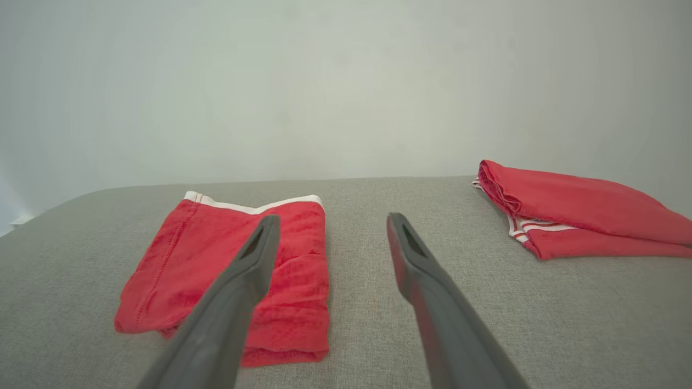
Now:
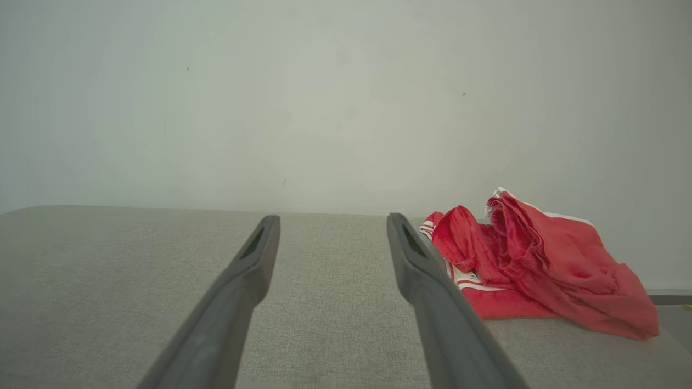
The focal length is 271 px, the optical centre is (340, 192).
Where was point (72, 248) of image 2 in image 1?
[151, 218]
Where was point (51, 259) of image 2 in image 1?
[135, 228]
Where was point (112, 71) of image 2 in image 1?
[158, 57]
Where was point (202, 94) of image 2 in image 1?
[243, 71]
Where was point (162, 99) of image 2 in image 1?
[206, 80]
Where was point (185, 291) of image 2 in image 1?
hidden
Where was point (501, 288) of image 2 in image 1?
[569, 227]
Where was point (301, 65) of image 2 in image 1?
[337, 31]
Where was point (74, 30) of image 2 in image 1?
[119, 21]
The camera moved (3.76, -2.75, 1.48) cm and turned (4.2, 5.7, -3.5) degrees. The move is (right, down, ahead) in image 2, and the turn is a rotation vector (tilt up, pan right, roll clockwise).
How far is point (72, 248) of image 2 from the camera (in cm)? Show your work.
Match in image 1: (151, 218)
Lens distortion: too large to triangulate
Depth by eye ≈ 35.1 cm
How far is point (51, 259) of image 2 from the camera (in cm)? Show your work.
Match in image 1: (135, 228)
Lens distortion: too large to triangulate
Depth by eye ≈ 32.7 cm
